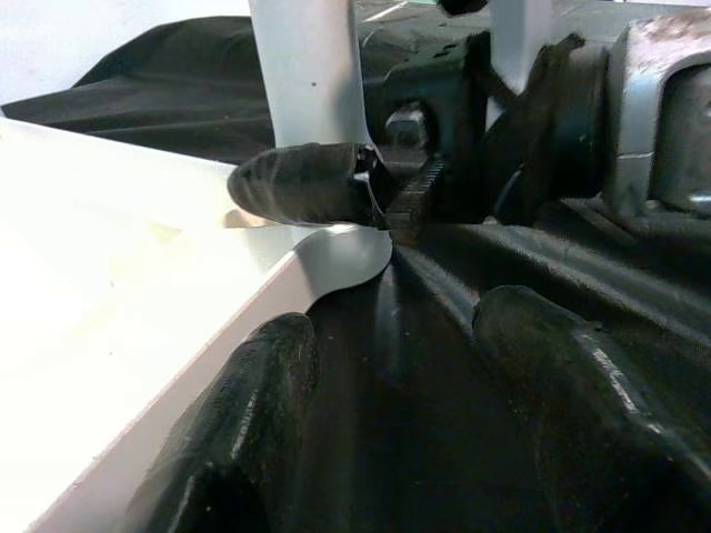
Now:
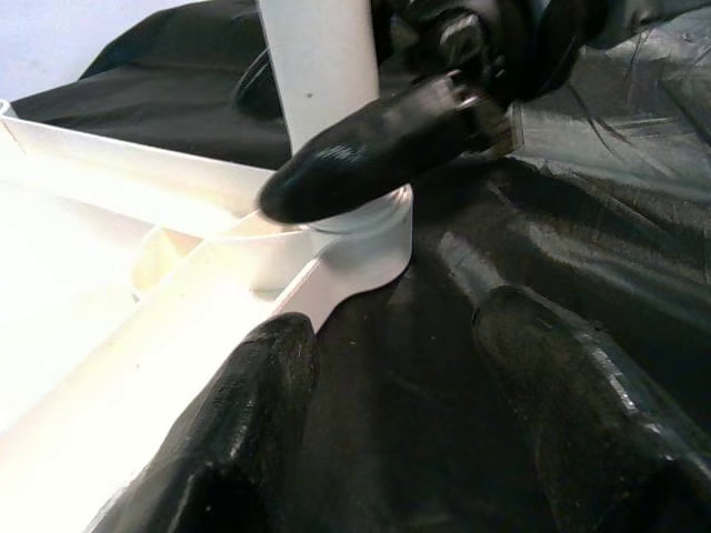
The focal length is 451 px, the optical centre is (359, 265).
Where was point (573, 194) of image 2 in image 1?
[552, 207]
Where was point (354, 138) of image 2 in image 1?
moved
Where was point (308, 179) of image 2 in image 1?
moved
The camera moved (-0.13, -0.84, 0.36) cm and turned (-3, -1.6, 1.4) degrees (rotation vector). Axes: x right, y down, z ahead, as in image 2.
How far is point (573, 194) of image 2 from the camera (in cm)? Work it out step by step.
Same point in image 1: (552, 207)
Lens distortion: small
With the camera's turn undone = (552, 207) rotated by (3, 1.6, -1.4) degrees = (567, 177)
Disparity in y = 177 - 194 = -17 px
Pixels from centre = 177 - 265 = -88 px
Depth = (focal length · move down - pixels from centre · move ahead) / disparity = (451 · (-0.84) - (-88) · 0.36) / (-17) = (-378.84 - (-31.68)) / (-17) = -347.16 / (-17) = 20.4 cm
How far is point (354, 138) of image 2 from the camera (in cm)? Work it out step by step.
Same point in image 1: it moved, so can't triangulate
Estimated depth ≈ 12.3 cm
